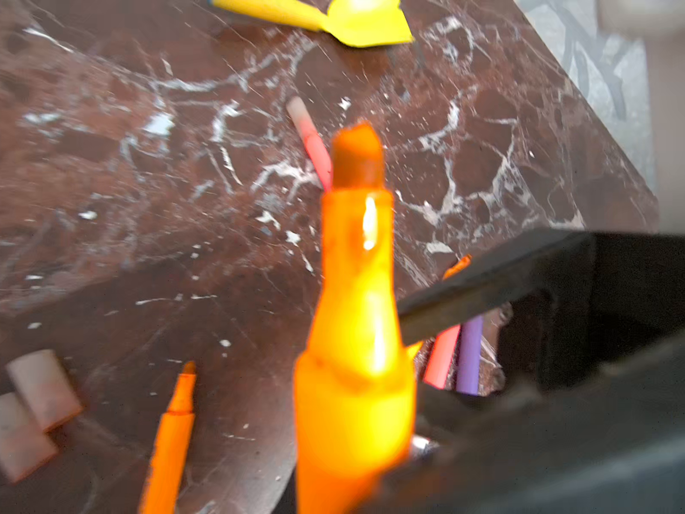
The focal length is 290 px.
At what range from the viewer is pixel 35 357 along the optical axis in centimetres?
15.8

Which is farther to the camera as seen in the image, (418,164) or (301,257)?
(418,164)

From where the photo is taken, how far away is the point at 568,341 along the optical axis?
8.1cm

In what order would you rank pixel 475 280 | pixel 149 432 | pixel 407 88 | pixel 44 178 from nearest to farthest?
pixel 475 280, pixel 149 432, pixel 44 178, pixel 407 88

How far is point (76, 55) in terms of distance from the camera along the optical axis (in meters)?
0.22

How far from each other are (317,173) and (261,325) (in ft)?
0.40

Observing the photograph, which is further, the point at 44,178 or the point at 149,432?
the point at 44,178

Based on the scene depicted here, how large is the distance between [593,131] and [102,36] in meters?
0.59

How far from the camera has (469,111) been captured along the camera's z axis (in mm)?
338

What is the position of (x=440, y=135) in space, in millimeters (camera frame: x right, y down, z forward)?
(108, -123, 310)

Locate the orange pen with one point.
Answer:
(355, 312)

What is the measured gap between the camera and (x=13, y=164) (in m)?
0.19

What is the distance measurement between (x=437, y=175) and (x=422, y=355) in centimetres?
16.7

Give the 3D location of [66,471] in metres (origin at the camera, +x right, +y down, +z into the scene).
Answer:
(-0.140, 0.102, 0.155)

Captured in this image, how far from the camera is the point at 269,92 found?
0.26 meters

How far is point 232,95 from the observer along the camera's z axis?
248mm

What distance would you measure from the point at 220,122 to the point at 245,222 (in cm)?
8.4

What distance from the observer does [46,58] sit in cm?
21.3
